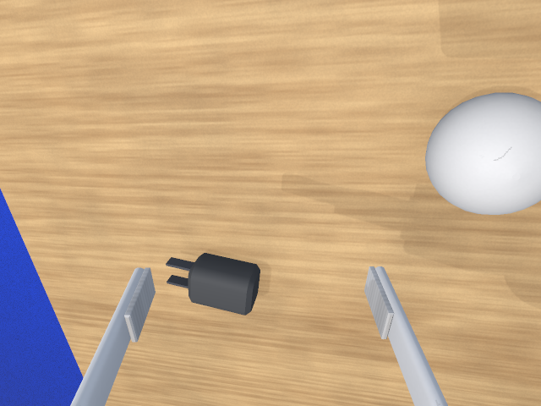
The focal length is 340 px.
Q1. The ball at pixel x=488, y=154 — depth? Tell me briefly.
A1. Roughly 0.104 meters from the viewpoint.

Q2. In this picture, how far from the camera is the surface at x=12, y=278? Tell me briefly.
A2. Around 1.750 meters.

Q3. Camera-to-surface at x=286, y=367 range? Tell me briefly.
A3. About 0.224 meters from the camera.

